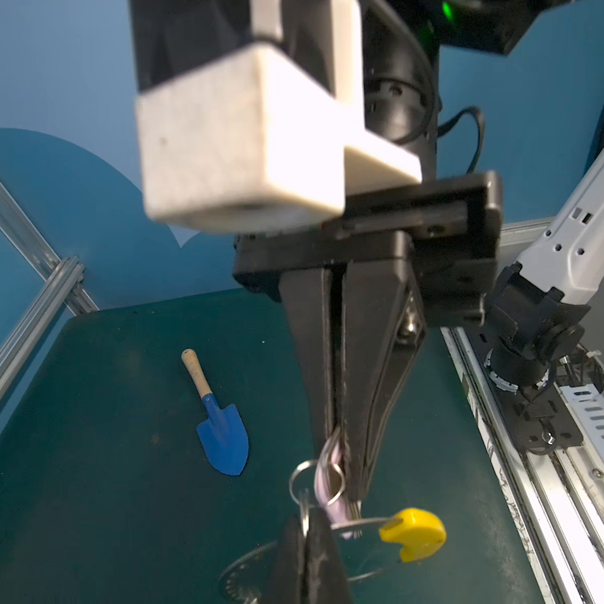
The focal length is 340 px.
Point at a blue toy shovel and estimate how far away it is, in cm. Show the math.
Location: (222, 432)
Edge pixels: (189, 349), (238, 474)
Span in the image = √((238 - 189)² + (474 - 349)²) = 134 px
Actual span ≈ 19.7 cm
Distance from the camera = focal length × actual span / span in the image = 340 × 19.7 / 134 = 50.0 cm
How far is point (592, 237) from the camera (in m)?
0.309
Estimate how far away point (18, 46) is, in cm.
45.9
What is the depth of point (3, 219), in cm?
58.9
